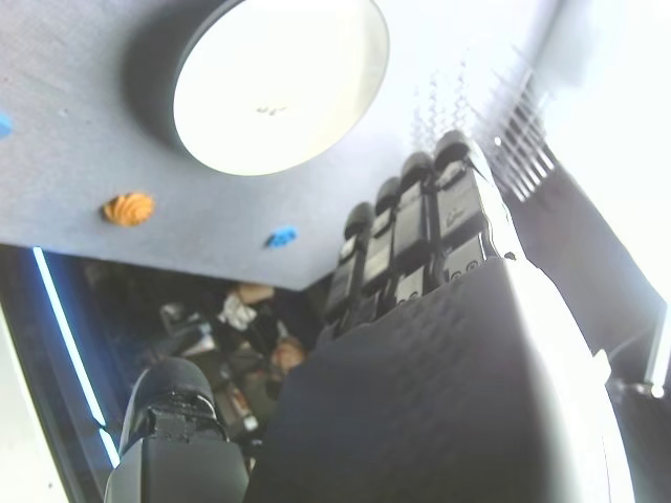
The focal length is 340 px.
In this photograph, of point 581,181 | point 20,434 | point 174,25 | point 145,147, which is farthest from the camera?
point 581,181

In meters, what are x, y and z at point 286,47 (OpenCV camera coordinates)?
(-0.057, -0.175, 0.272)

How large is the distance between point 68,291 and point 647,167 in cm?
92.2

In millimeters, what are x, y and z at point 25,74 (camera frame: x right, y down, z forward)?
(-190, -110, 189)

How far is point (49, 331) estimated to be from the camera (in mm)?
506

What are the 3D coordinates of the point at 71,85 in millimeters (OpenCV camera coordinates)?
(-178, -114, 209)

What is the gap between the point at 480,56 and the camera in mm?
429

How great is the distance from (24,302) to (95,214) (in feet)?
1.074

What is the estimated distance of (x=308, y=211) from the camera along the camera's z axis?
0.558 metres

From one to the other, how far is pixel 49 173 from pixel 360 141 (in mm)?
324

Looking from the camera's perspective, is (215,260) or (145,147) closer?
(145,147)

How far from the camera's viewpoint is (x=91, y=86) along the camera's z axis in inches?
8.56

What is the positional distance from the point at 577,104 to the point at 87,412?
84.8 centimetres

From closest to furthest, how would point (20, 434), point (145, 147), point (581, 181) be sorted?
point (145, 147)
point (20, 434)
point (581, 181)

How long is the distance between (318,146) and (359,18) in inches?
4.64

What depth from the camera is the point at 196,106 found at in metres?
0.266

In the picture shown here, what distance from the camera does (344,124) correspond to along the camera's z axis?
346mm

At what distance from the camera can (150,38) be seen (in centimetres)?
21.3

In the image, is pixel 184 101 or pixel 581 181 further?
pixel 581 181

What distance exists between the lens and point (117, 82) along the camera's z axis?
22.5 centimetres

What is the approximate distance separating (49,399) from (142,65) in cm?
48.0

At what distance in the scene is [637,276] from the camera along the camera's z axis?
58.2 cm

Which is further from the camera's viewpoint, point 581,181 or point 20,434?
point 581,181
